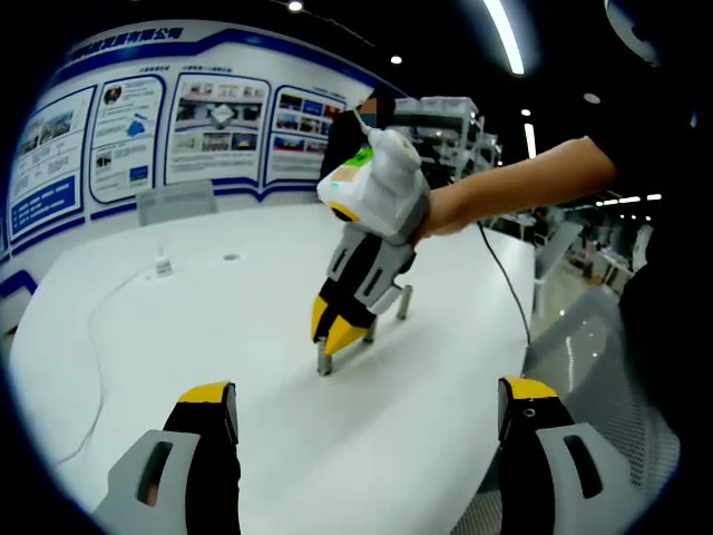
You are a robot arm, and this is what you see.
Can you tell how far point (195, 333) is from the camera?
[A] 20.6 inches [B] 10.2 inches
B
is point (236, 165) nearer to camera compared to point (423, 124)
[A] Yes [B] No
A
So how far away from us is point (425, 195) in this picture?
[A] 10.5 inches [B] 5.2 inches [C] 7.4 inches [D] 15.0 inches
C
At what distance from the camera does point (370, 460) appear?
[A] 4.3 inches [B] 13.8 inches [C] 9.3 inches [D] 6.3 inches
D
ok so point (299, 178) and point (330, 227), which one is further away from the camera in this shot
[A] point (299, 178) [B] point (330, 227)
A
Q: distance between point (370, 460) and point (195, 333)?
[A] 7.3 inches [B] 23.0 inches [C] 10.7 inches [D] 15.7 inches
C
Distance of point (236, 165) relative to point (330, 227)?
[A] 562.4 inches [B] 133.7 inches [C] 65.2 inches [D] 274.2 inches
C
